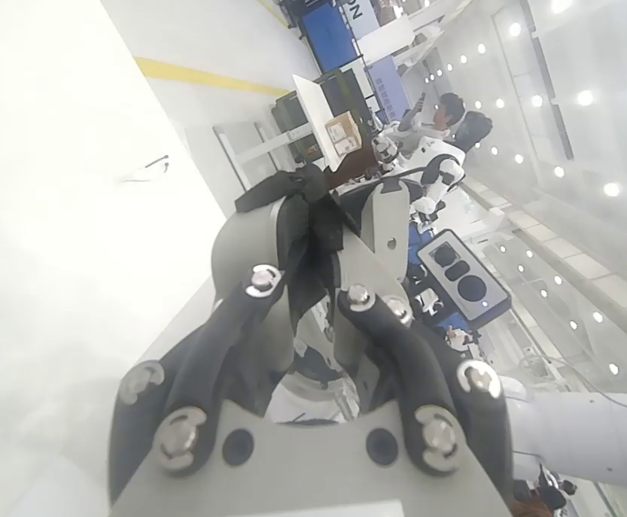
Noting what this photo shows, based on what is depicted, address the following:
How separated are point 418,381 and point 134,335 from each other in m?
0.34

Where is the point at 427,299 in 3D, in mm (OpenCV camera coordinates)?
(88, 28, 267)

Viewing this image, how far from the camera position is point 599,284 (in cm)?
521.7

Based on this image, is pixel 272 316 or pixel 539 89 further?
pixel 539 89

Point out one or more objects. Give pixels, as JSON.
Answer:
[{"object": "zip tie", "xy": [319, 227]}]

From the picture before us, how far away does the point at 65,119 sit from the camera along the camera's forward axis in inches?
13.15

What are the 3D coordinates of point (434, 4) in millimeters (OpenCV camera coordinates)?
(2210, -4637, 5418)

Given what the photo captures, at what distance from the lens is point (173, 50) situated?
70.85 inches

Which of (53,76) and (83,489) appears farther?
(53,76)

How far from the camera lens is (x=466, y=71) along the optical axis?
19.196 ft

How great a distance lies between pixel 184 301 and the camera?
1.369ft

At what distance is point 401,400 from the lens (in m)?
0.07

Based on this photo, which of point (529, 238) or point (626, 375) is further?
point (529, 238)

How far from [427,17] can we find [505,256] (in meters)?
4.65

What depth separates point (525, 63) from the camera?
504.5cm

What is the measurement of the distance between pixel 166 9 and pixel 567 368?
6.71m

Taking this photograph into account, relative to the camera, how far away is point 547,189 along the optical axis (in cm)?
587.2

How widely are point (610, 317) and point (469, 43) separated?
5127 millimetres
